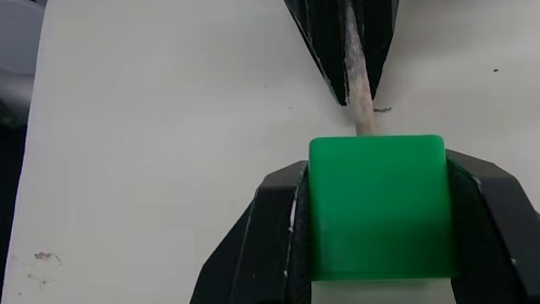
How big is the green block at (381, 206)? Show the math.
True span: about 2.7 cm
Opposite edges: (379, 136), (385, 280)
Span in pixels = sqrt((385 - 379)^2 + (280 - 136)^2) = 144 px
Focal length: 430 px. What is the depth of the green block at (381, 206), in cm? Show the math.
Distance = focal length * true span / span in pixels = 430 * 2.7 / 144 = 8.1 cm
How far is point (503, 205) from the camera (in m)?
0.07
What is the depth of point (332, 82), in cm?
10.4
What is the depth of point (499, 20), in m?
0.13
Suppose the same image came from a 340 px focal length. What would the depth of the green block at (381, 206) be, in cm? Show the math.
Distance = focal length * true span / span in pixels = 340 * 2.7 / 144 = 6.4 cm
